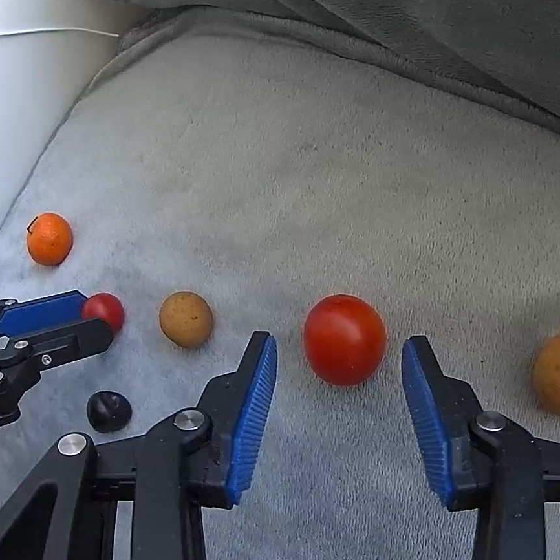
Would a 1cm slot accommodate the small cherry tomato @ (x=344, y=333) widthwise?
No.

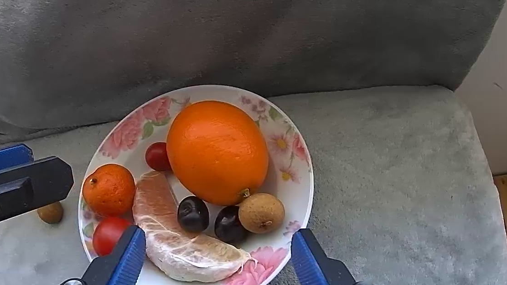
Would a 1cm slot accommodate the brown round fruit @ (x=261, y=210) widthwise?
No.

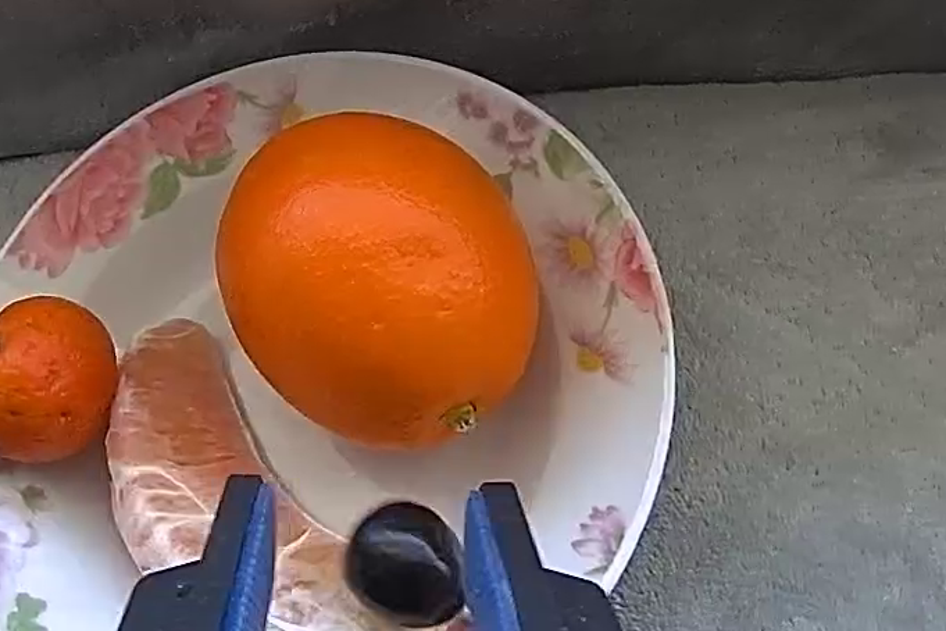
Would a 20cm slot accommodate the big orange @ (x=374, y=260) widthwise?
Yes.

